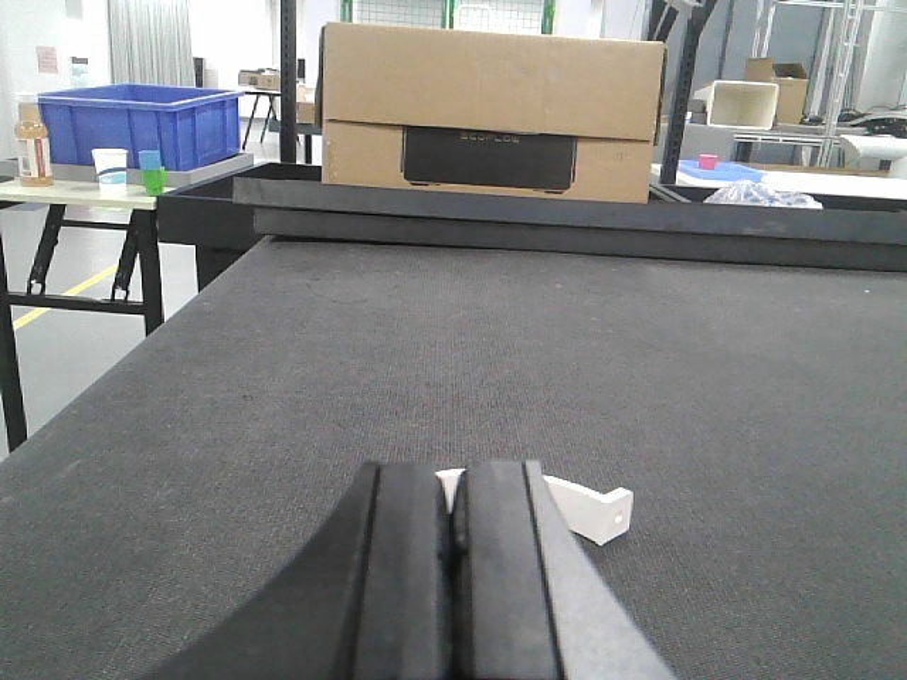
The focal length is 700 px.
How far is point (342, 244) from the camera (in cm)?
97.0
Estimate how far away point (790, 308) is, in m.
0.79
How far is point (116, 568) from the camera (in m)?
0.34
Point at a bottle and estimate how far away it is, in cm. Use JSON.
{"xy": [36, 173], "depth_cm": 134.4}
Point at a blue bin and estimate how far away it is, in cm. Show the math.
Location: (190, 123)
Endpoints: (44, 120), (238, 132)
Size in the image = √((238 − 44)² + (132 − 120)²) = 194 px
Physical size ≈ 42.4 cm
Depth = focal length × physical size / size in the image = 700 × 42.4 / 194 = 153.0 cm
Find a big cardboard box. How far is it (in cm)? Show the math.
Location: (435, 109)
Endpoints: (320, 102), (655, 122)
Size in the image = √((655 − 320)² + (122 − 102)²) = 336 px
Physical size ≈ 45.3 cm
Depth = focal length × physical size / size in the image = 700 × 45.3 / 336 = 94.4 cm
